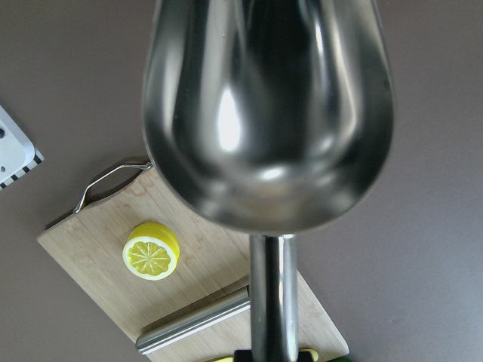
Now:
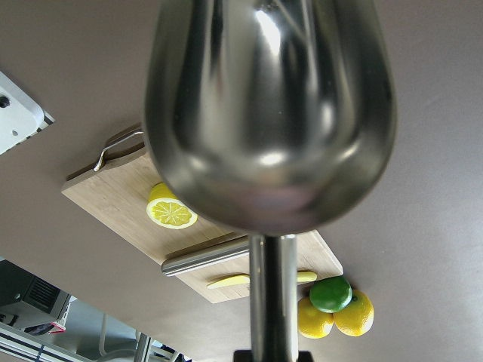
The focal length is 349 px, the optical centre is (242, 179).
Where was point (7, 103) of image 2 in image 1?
[2, 135]
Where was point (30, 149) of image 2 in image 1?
[14, 193]
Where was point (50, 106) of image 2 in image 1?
[41, 143]
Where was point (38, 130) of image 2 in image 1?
[26, 169]
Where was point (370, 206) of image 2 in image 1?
[365, 254]
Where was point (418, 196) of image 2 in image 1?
[414, 239]
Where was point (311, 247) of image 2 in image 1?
[307, 311]
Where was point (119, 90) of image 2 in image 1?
[108, 123]
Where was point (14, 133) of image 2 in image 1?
[2, 168]
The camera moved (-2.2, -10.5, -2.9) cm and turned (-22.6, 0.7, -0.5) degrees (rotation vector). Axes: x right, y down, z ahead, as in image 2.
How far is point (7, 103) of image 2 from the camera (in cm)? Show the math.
Match in image 1: (2, 135)
Lens distortion: small
With the camera's turn undone = (2, 135) rotated by (22.6, -0.7, 0.5) degrees = (-39, -25)
Disparity in y = -25 - 103 = -128 px
Pixels from centre = -25 - 179 = -204 px
Depth = (focal length * move down - pixels from centre * move ahead) / disparity = (349 * (-10.5) - (-204) * (-2.9)) / (-128) = (-3664.5 - 591.6) / (-128) = -4256.1 / (-128) = 33.3 cm
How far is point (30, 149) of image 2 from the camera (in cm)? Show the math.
Match in image 1: (14, 193)
Lens distortion: small
With the camera's turn undone = (14, 193) rotated by (22.6, -0.7, 0.5) degrees = (-7, 47)
Disparity in y = 47 - 149 = -102 px
Pixels from centre = 47 - 179 = -132 px
Depth = (focal length * move down - pixels from centre * move ahead) / disparity = (349 * (-10.5) - (-132) * (-2.9)) / (-102) = (-3664.5 - 382.8) / (-102) = -4047.3 / (-102) = 39.7 cm
